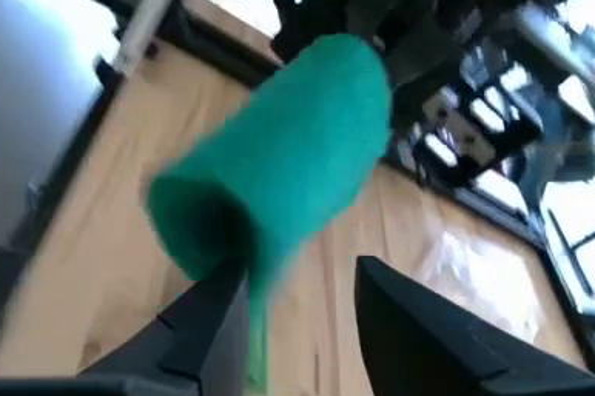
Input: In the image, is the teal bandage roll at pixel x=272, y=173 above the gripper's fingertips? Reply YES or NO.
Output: YES.
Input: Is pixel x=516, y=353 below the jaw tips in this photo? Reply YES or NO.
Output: YES.
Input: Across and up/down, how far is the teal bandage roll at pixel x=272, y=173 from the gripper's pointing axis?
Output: It's 0.8 cm to the left and 2.0 cm up in the gripper's frame.
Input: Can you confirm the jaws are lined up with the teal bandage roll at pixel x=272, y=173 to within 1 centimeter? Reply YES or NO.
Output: NO
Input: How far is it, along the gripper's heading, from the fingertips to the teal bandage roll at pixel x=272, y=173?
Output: The teal bandage roll at pixel x=272, y=173: 1 centimeter.
